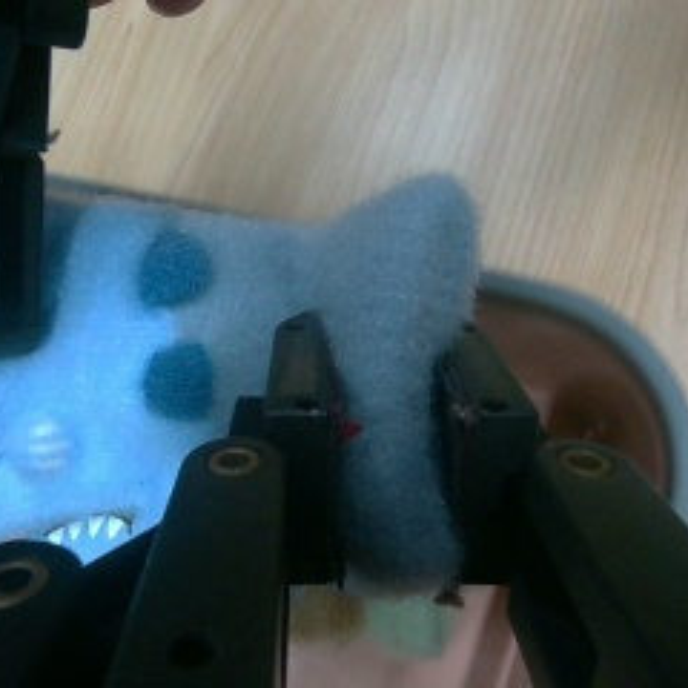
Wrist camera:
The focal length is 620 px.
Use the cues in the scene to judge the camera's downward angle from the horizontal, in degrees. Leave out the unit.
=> 67
